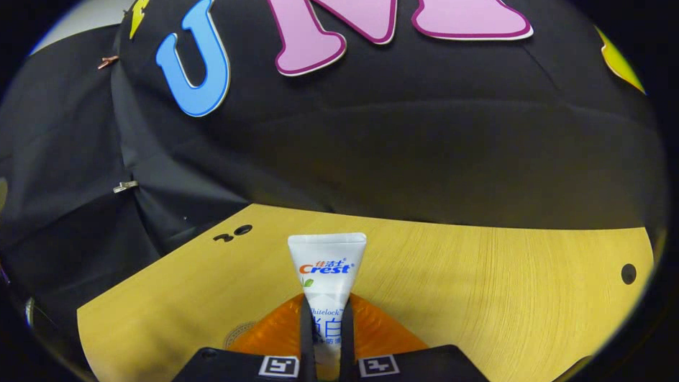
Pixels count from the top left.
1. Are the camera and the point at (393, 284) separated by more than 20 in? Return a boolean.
false
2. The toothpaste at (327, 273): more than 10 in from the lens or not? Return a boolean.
false
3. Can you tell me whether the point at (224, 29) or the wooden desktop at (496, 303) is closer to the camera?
wooden desktop at (496, 303)
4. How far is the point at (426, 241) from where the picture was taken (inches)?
14.3
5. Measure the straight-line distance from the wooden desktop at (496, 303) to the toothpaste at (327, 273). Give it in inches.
9.1
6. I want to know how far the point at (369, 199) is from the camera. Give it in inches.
18.0
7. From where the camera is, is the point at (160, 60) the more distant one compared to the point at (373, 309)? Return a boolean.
true
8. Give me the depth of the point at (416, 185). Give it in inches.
14.7
